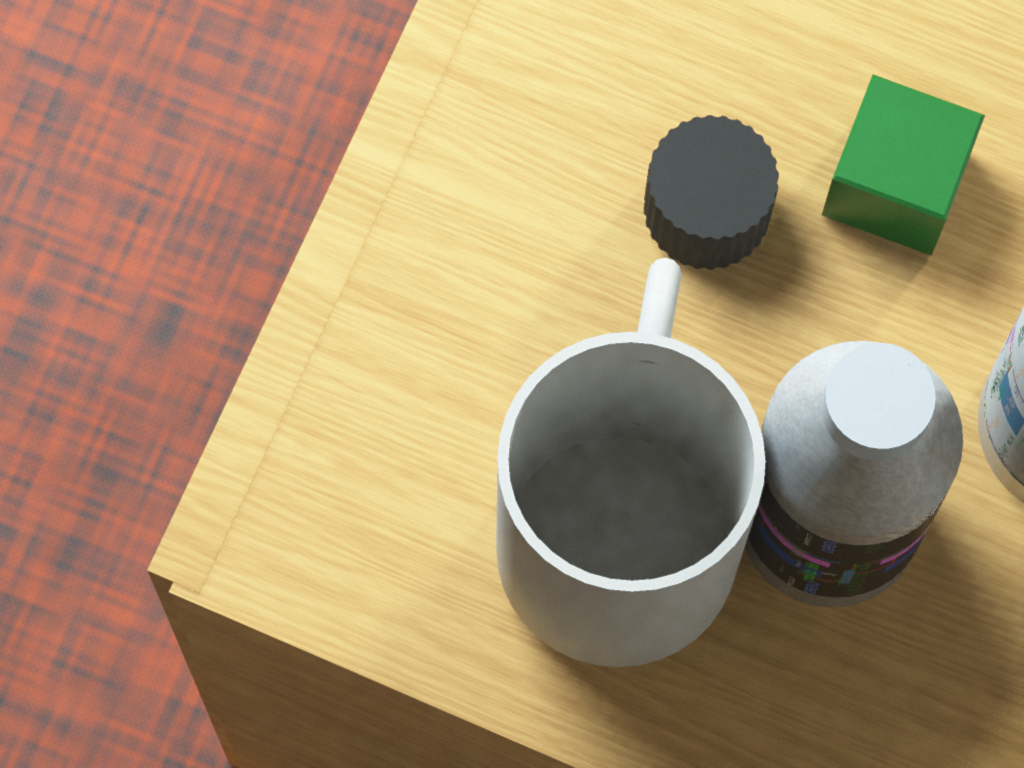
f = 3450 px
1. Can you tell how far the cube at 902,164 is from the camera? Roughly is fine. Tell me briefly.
Looks like 1.07 m.
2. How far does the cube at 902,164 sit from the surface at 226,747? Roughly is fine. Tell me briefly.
Estimated: 0.44 m.
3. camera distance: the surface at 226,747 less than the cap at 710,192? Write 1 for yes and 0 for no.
0
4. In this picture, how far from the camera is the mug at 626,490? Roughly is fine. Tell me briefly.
The depth is 1.08 m.
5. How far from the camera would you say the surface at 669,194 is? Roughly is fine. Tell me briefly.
It's roughly 1.07 m from the lens.
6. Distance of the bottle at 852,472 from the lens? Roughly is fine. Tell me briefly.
Roughly 0.96 m.
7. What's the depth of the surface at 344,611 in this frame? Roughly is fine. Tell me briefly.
1.07 m from the camera.
